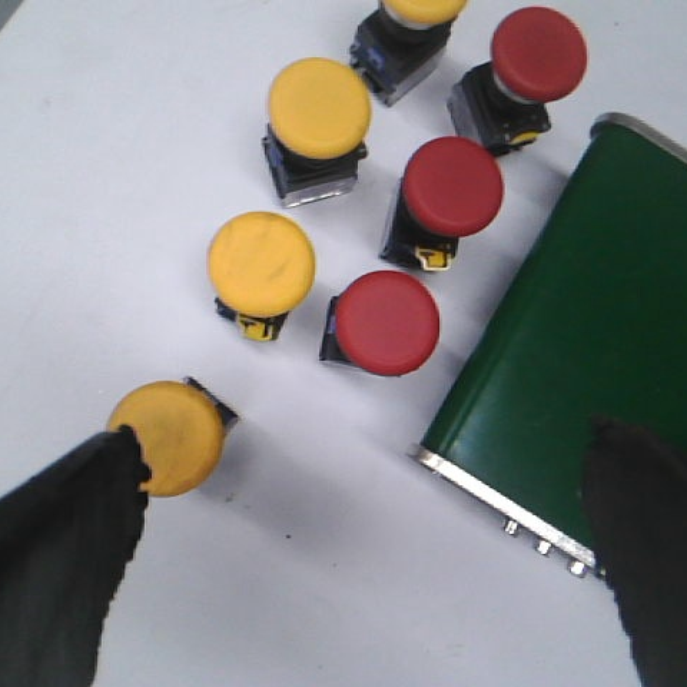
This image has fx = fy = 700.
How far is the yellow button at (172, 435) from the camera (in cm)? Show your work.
Physical size: about 3.7 cm
Edge pixels: (144, 386), (199, 481)
Apparent size = sqrt((199 - 144)^2 + (481 - 386)^2) = 110 px
Depth = focal length * physical size / apparent size = 700 * 3.7 / 110 = 23.5 cm
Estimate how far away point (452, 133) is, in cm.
34.1
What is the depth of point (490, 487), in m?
0.25
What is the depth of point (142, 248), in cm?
31.6
